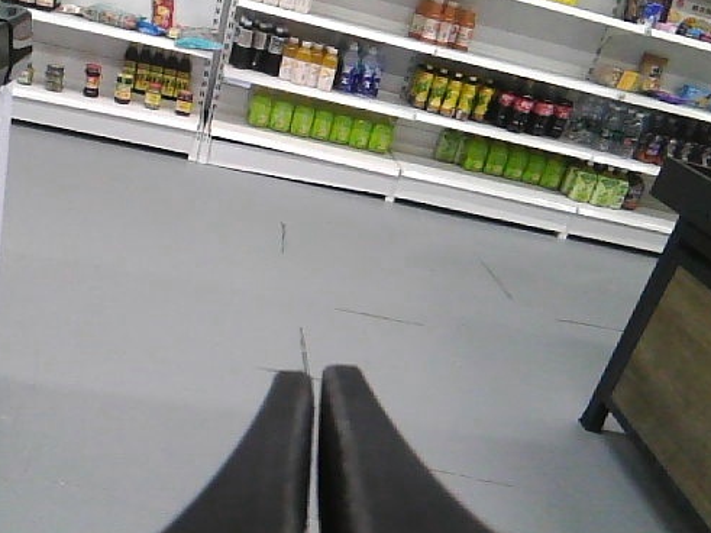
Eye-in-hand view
Question: Distance of pixel column 277, row 80 from camera < 1.3 meters? Yes or no?
Answer: no

Question: How far back from the lens is pixel column 284, row 297, in m?
Answer: 2.20 meters

Question: In this picture, how far from the camera is pixel column 23, row 452, in m?
Answer: 1.34 meters

Question: depth check: pixel column 148, row 15 beyond pixel column 621, row 472? Yes or no?
Answer: yes

Question: Quick one: pixel column 233, row 487 or pixel column 592, row 44, which is farther out from the camera?
Answer: pixel column 592, row 44

Question: What's the 3D distance pixel column 284, row 297 to pixel column 621, row 472, in m?
Answer: 1.03 meters

